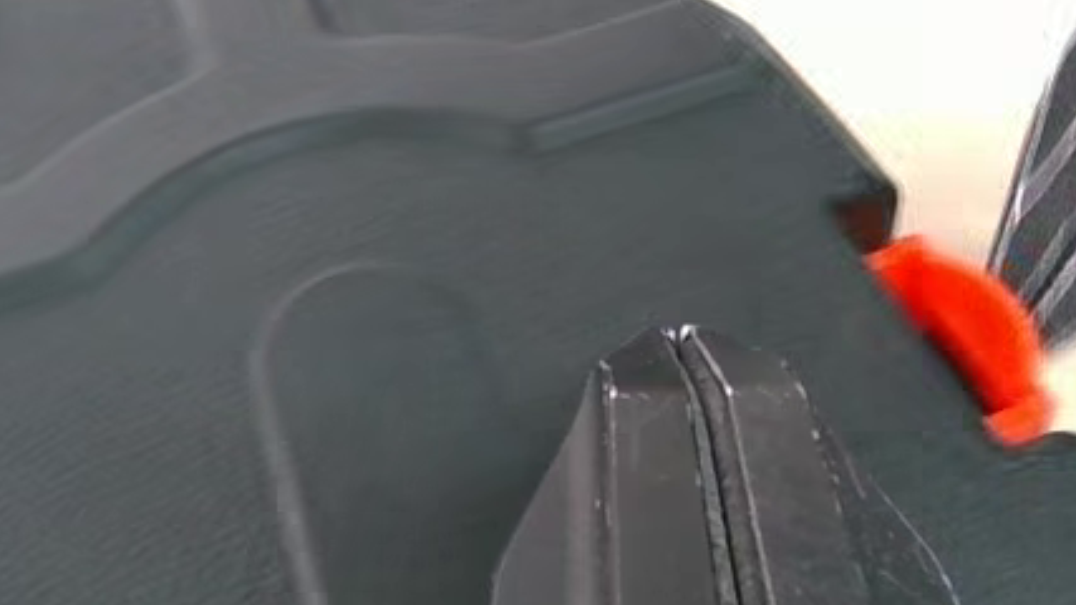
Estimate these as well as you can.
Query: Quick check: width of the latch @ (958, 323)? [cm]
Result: 1.1 cm.
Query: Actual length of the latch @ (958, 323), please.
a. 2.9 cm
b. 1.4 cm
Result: a
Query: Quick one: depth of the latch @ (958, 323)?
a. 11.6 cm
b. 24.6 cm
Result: a
